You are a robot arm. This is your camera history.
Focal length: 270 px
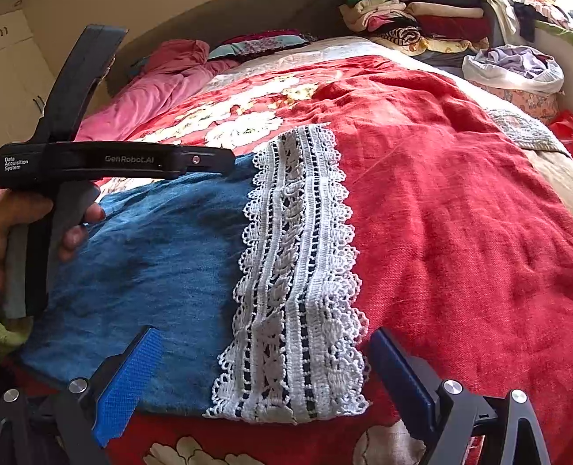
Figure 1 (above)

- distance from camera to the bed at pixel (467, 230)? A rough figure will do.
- It's 13 cm away.
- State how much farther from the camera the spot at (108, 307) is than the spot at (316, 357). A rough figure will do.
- Estimated 7 cm.
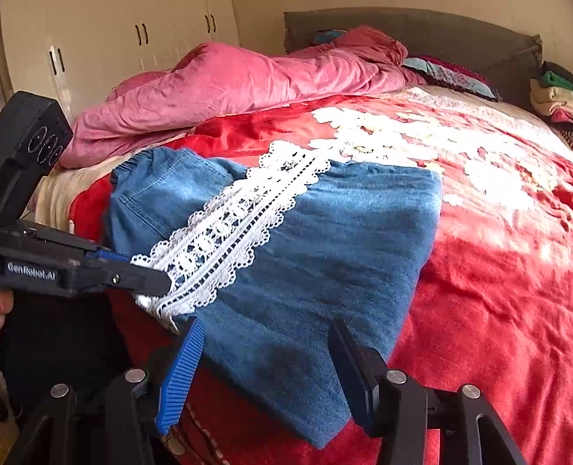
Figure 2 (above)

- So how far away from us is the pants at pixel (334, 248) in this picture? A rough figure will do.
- Maybe 18 cm.
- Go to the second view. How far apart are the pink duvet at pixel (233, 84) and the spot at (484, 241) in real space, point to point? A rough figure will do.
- That's roughly 57 cm.
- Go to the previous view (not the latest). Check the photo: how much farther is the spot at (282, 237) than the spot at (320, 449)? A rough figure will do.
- My estimate is 7 cm.
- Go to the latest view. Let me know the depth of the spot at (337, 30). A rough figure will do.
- Close to 168 cm.
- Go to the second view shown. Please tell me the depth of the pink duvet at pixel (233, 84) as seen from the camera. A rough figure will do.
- 55 cm.
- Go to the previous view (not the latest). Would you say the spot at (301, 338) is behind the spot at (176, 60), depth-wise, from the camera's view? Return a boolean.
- false
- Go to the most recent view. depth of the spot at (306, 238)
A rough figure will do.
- The camera is 19 cm from the spot at (306, 238).
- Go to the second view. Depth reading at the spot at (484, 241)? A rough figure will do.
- 18 cm or so.
